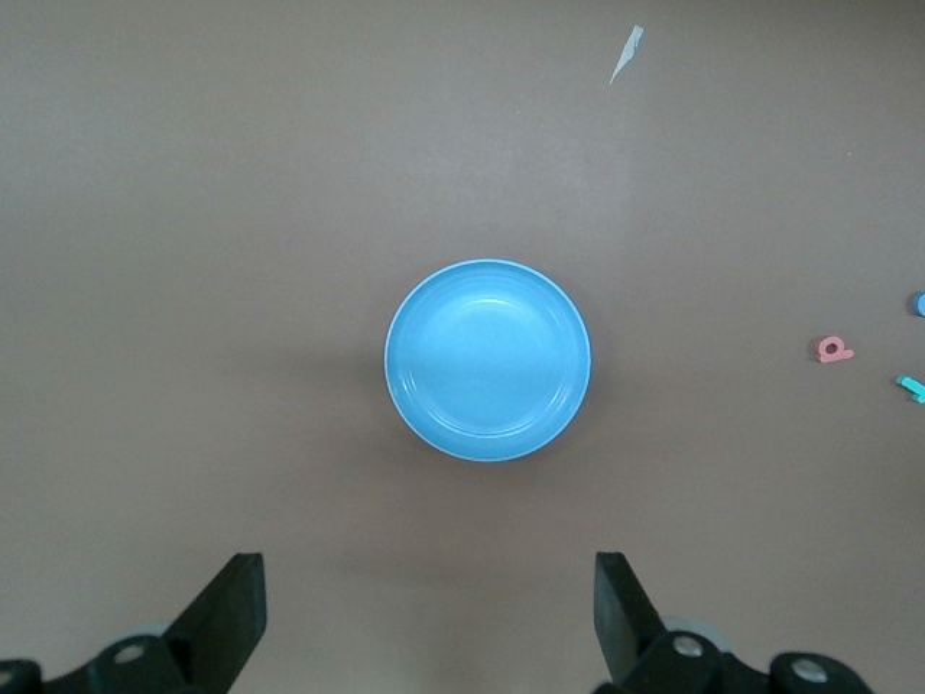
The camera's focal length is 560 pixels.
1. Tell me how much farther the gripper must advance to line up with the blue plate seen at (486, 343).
Approx. 395 millimeters.
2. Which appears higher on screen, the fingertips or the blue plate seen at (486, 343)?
The blue plate seen at (486, 343).
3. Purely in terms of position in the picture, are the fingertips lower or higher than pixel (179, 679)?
Higher.
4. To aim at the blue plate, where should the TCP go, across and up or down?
29 millimeters to the right, 38 millimeters up.
